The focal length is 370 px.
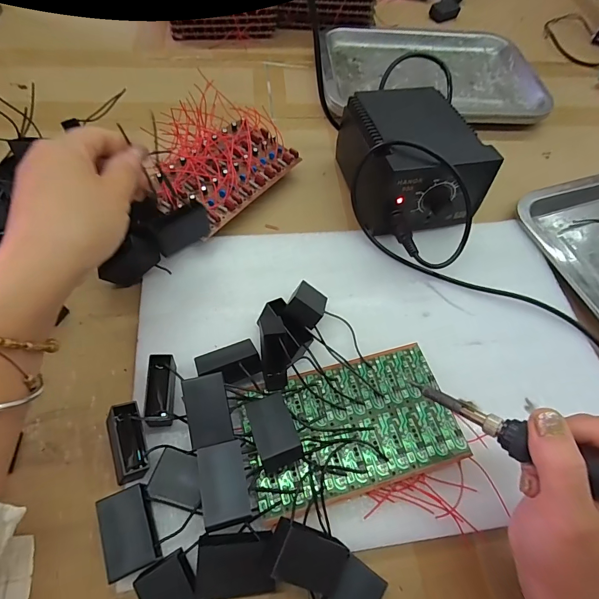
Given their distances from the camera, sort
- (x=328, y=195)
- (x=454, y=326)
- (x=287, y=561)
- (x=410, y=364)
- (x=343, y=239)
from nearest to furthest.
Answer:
(x=287, y=561) < (x=410, y=364) < (x=454, y=326) < (x=343, y=239) < (x=328, y=195)

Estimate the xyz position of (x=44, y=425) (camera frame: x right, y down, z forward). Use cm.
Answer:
(-19.8, 9.8, 28.8)

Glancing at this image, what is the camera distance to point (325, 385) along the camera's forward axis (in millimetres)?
300

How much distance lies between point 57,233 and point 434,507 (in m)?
0.30

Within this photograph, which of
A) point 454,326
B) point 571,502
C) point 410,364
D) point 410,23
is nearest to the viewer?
point 571,502

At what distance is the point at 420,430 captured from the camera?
0.28m

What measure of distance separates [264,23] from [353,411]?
606 millimetres

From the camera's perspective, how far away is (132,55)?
0.57 m

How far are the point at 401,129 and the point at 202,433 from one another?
323 mm

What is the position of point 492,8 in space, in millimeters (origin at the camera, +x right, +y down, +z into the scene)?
(375, -566, 724)

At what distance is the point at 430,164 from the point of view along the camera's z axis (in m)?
0.33

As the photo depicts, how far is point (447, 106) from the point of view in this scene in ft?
1.28

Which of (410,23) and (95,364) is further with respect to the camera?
(410,23)

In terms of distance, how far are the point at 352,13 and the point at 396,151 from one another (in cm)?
42.6

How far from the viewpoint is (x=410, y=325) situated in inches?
13.64

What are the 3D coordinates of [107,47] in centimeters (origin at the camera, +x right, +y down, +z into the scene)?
(-30.3, -39.7, 58.7)

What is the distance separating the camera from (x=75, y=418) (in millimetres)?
292

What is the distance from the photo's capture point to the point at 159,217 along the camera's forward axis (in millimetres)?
302

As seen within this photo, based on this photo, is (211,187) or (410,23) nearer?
(211,187)

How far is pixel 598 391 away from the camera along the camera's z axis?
326 millimetres

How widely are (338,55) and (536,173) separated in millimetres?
339

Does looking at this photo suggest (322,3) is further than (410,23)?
No

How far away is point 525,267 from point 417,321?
0.488ft
